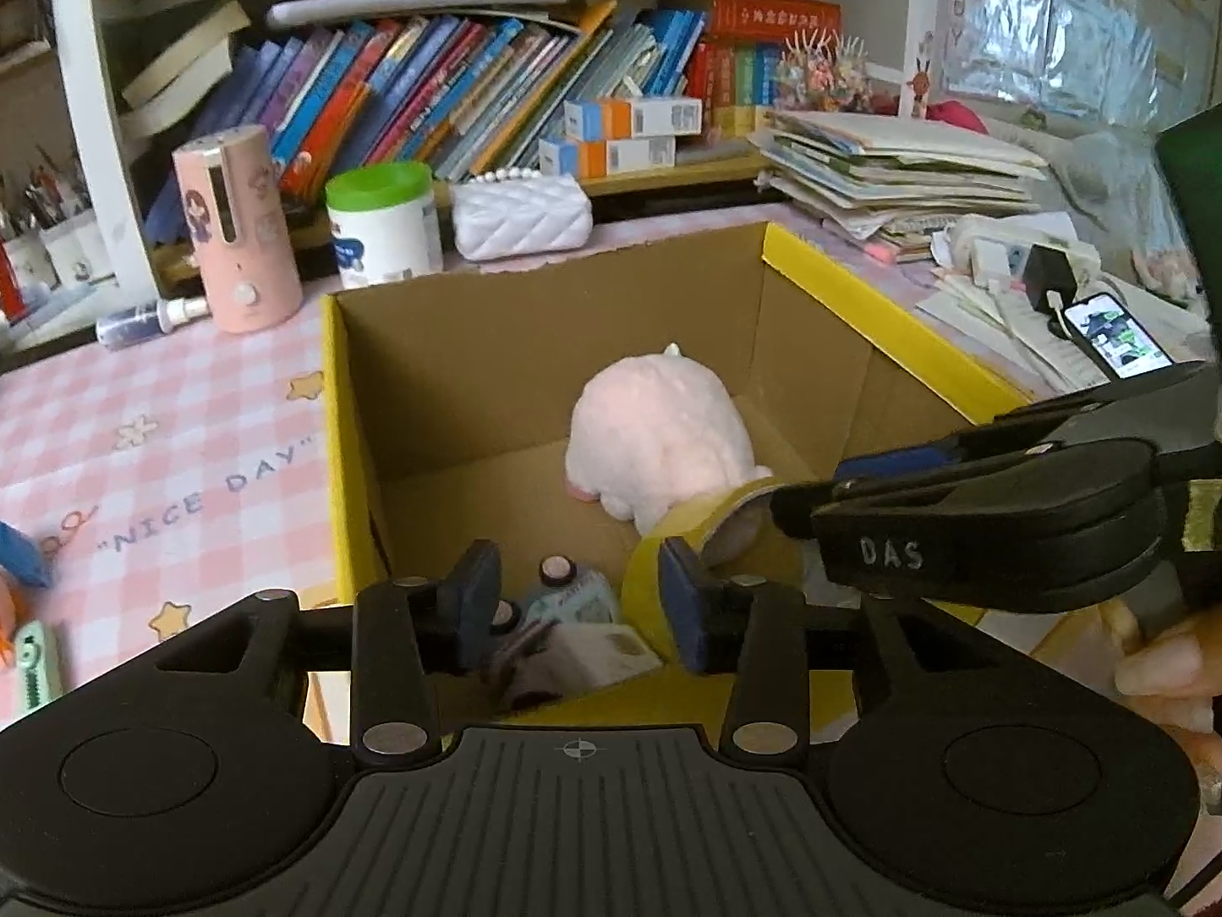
**Question:** Quick one: in the image, is the white pouch right of the pink cylinder or left of it?
**Answer:** right

**Question:** Taking the phone as the fixed target, in which direction, right or left, must the white pouch travel within the frame?
**Answer:** right

**Question:** Horizontally, relative to the pink plush toy, is the phone left or right in the picture?
**Answer:** right

**Question:** To get to the green-lidded jar, must the pink plush toy move right or left in the picture?
**Answer:** left

